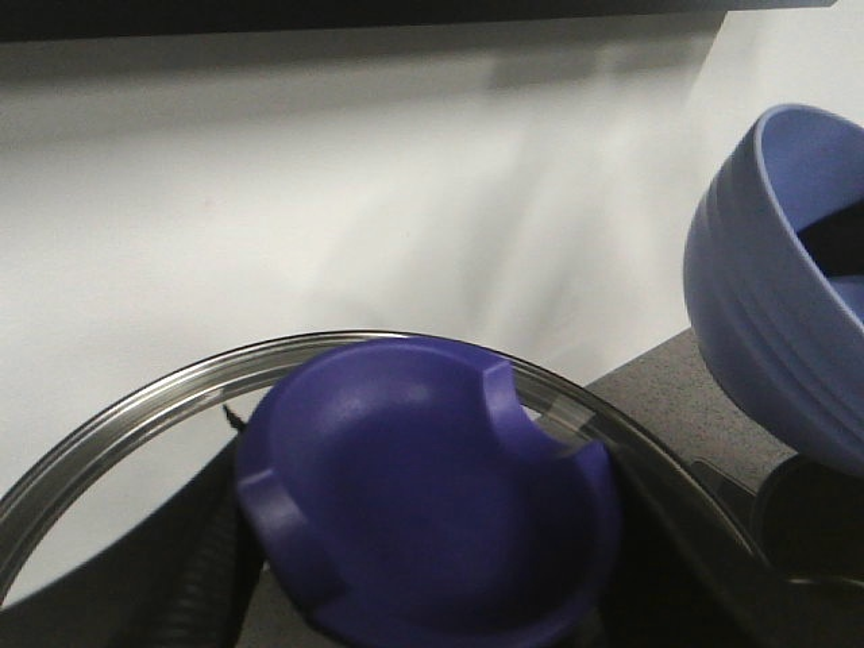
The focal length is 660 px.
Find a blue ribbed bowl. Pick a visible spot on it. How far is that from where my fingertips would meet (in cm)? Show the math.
Where the fingertips would meet: at (430, 486), depth ≈ 11.6 cm
Blue ribbed bowl: at (778, 331), depth ≈ 20.1 cm
Forward = object depth - fingertip depth = 20.1 - 11.6 = 8.5 cm
Right of the fingertips ≈ 10.4 cm
Down from the fingertips ≈ -2.3 cm
Straight-line distance = √(forward² + right² + down²) = √(8.5² + 10.4² + (-2.3)²) = 13.6 cm
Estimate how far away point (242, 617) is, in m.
0.100
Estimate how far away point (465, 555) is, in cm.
10.4
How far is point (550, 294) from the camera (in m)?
0.452
